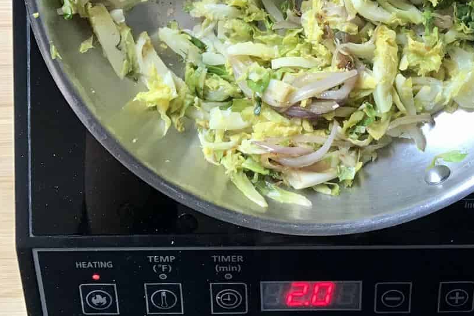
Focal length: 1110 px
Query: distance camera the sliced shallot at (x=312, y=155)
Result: roughly 51.8 cm
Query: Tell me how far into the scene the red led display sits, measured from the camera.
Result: roughly 54.0 cm
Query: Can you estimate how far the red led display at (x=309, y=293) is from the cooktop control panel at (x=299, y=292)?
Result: roughly 0.5 cm
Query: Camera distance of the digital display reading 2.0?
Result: roughly 54.0 cm
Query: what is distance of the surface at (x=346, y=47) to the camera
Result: roughly 53.3 cm
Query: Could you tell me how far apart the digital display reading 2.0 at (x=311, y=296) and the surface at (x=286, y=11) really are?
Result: roughly 13.9 cm
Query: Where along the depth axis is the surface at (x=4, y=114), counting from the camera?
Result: roughly 56.3 cm
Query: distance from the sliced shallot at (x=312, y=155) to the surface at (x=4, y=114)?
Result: roughly 16.3 cm
